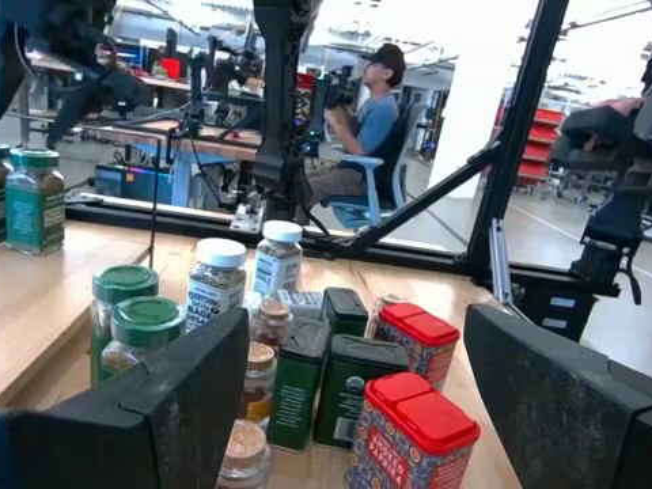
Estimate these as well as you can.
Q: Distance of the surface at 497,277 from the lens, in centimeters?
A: Approximately 73.7 cm.
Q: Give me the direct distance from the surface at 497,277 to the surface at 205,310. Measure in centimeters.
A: Approximately 51.8 cm.
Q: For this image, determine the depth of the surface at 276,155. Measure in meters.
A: Approximately 0.688 m.
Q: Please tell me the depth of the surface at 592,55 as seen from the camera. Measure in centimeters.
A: Approximately 407.6 cm.
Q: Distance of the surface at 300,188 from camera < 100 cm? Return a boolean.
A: True
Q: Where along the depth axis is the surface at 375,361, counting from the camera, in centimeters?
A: Approximately 31.5 cm.
